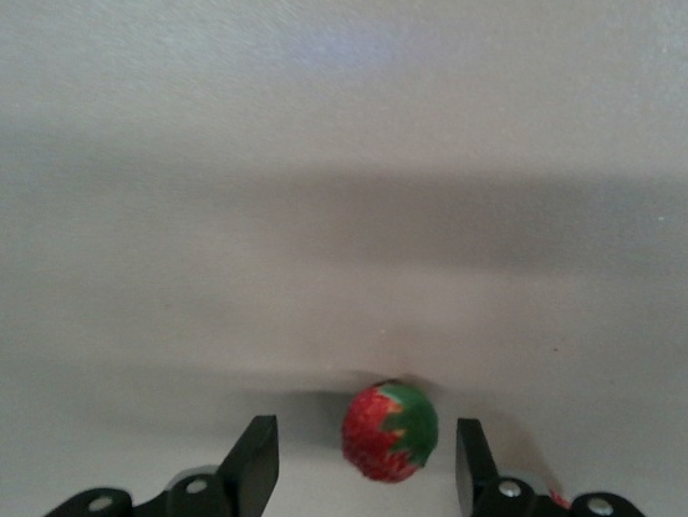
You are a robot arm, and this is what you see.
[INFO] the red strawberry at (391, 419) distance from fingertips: 0.016 m.
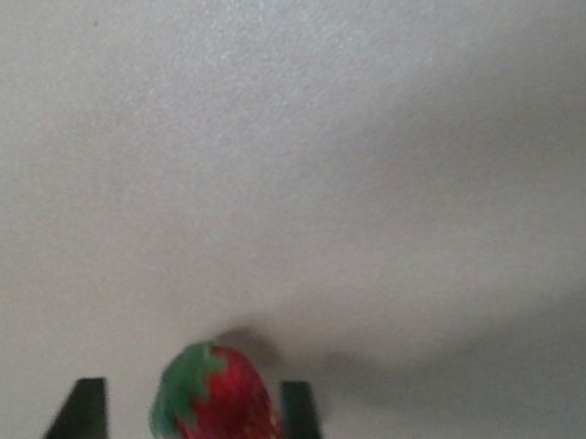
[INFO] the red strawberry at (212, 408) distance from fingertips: 0.006 m.
